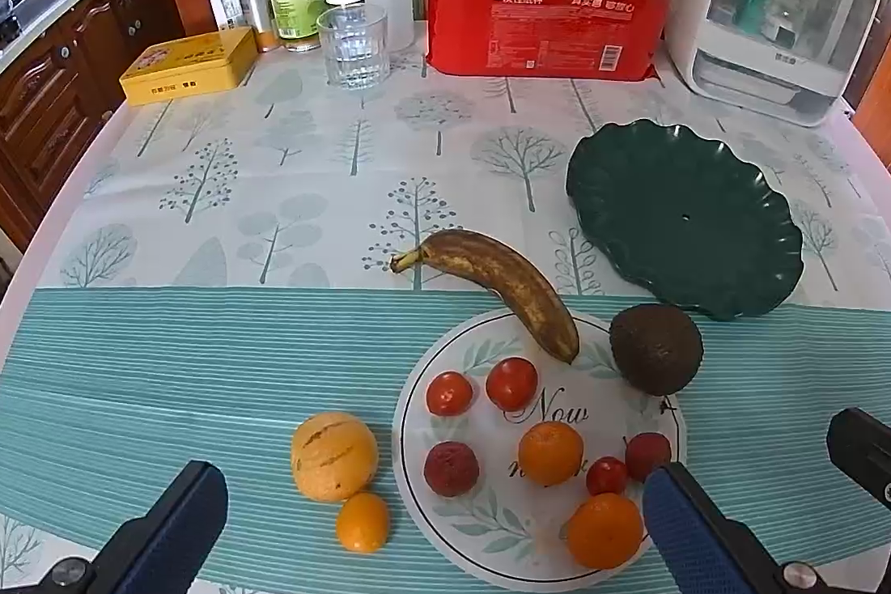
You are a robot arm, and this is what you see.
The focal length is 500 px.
- Which way would a fan aimed from the dark avocado near (655, 337) at the brown banana near (465, 254) push the air, left or right as seen by the camera?
- Left
- If the left half of the photo were blacked out, could you still see the dark avocado near (655, 337)?
- Yes
- When handing tools across in bottom-to-top image order, which of the dark avocado near (655, 337) or the yellow-orange fruit near (335, 451) passes over last?
- The dark avocado
